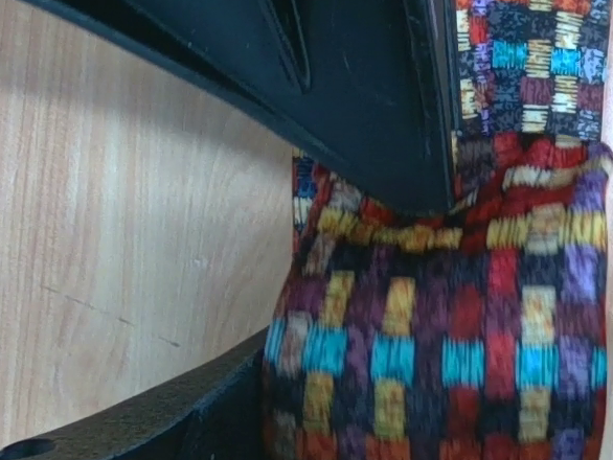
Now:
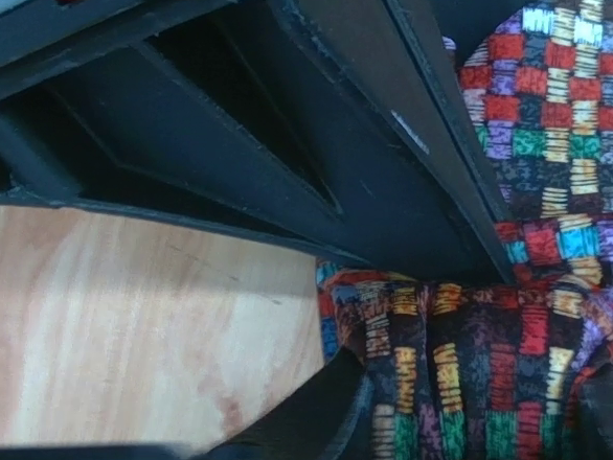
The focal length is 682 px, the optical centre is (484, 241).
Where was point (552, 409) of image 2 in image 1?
moved
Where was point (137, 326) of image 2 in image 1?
[25, 374]
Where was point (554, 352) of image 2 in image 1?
moved
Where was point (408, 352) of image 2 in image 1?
moved
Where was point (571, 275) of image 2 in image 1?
moved
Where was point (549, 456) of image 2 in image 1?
moved
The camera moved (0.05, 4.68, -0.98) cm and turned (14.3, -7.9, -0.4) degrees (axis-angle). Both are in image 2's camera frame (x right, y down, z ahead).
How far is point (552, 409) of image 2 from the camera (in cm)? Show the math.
Match in image 1: it moved, so can't triangulate
Depth by eye ≈ 11.3 cm
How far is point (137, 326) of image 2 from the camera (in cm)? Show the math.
Match in image 1: (25, 374)
Lens distortion: too large to triangulate
Depth by eye ≈ 16.1 cm
